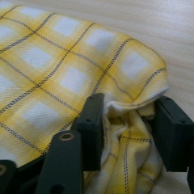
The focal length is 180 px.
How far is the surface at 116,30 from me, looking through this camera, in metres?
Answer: 0.152 m
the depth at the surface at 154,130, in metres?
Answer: 0.089 m
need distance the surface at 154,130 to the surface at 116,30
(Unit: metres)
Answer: 0.100 m
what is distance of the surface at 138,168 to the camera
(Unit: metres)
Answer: 0.084 m
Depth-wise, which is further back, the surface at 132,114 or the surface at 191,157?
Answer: the surface at 132,114
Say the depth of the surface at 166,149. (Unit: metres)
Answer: 0.074 m
